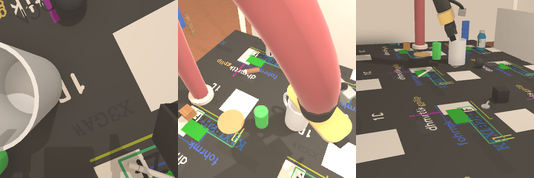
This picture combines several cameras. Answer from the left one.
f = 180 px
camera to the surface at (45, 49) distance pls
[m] 0.219 m
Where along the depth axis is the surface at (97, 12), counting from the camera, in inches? 8.5 in
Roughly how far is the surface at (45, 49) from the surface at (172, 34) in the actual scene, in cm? 15.3 cm
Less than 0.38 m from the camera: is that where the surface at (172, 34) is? yes
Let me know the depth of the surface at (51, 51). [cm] 21.9 cm
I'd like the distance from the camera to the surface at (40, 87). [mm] 118 mm
